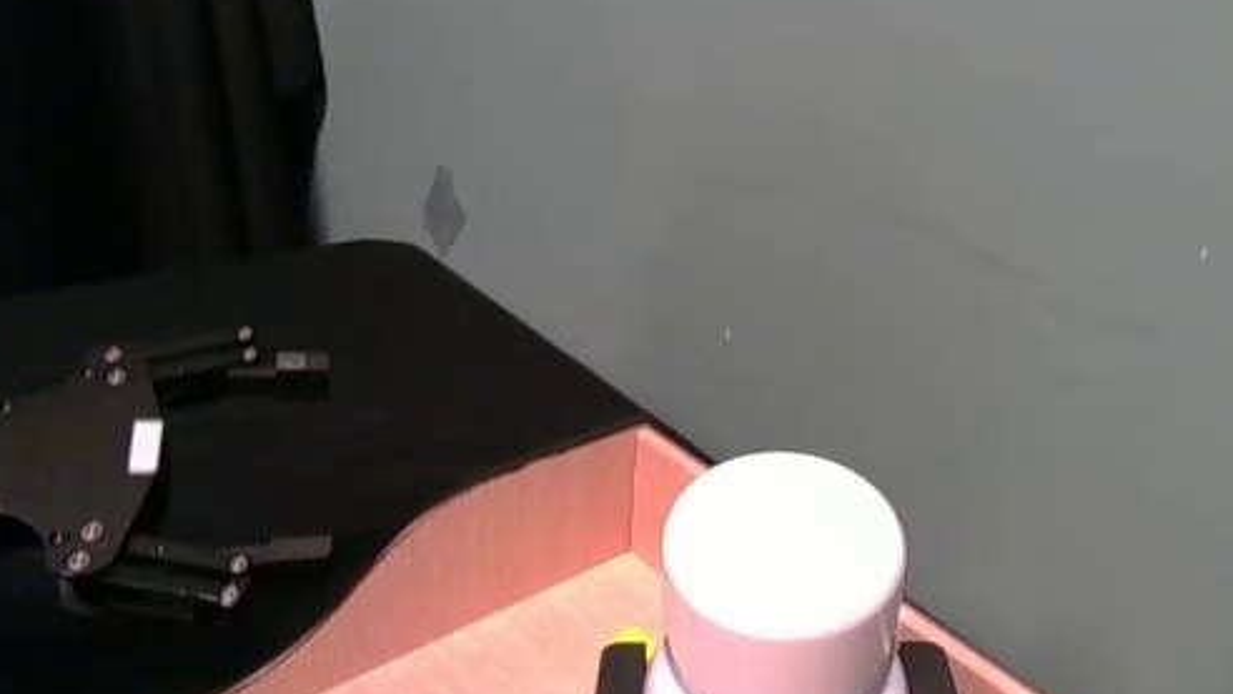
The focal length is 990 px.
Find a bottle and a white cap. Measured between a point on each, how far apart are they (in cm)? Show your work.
Bottle: at (775, 685), depth: about 12.7 cm
White cap: at (780, 542), depth: about 13.4 cm
Difference in the image plane: about 1.7 cm
Depth difference = 13.4 - 12.7 = 0.7 cm
Straight-line distance = sqrt(difference in the image plane^2 + depth difference^2) = sqrt(1.7^2 + 0.7^2) = 1.8 cm
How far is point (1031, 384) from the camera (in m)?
0.418
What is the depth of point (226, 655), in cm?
41.6
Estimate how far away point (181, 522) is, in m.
0.492
